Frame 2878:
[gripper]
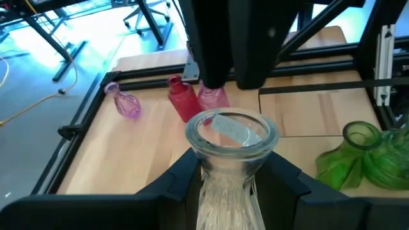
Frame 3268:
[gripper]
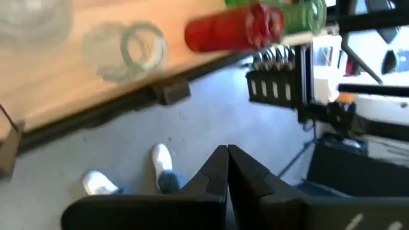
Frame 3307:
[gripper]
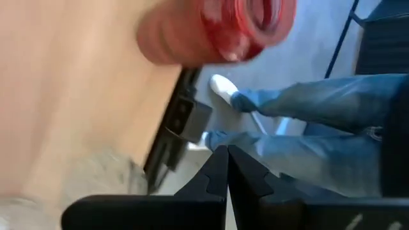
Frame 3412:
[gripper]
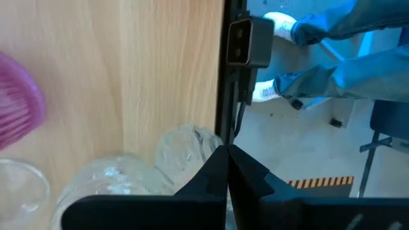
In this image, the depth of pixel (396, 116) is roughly 31 in.
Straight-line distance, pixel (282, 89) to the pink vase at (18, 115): 43 in.
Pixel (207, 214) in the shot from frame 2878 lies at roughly 4 in from the camera.
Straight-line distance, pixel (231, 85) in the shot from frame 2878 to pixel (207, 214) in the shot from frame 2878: 19 in.
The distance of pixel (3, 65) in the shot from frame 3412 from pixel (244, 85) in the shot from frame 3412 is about 7 in.
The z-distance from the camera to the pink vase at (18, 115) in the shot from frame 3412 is 5 in.
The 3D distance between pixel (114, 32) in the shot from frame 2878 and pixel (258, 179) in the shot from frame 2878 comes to 127 in.
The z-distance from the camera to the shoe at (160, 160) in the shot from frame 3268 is 49 in.
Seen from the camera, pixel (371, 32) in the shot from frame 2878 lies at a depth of 16 in.
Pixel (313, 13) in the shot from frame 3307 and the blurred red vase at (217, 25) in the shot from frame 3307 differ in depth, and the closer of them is the blurred red vase at (217, 25) in the shot from frame 3307.
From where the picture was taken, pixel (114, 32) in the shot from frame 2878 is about 111 in away.
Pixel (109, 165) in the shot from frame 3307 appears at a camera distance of 8 in.
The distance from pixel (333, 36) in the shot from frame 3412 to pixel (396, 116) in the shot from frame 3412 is 16 in.
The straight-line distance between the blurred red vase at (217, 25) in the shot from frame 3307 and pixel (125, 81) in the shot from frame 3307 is 5 in.
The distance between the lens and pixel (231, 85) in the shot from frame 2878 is 22 in.
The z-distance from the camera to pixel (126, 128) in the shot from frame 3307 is 8 in.
